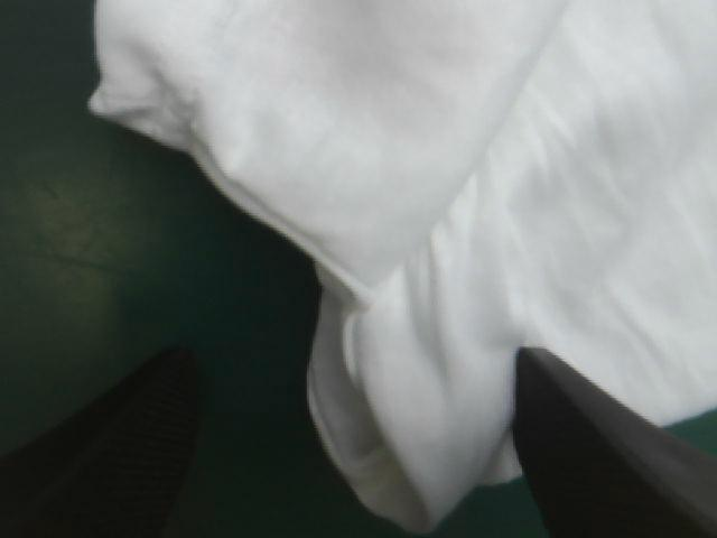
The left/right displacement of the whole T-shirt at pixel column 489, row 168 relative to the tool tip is 2.4 centimetres to the right.
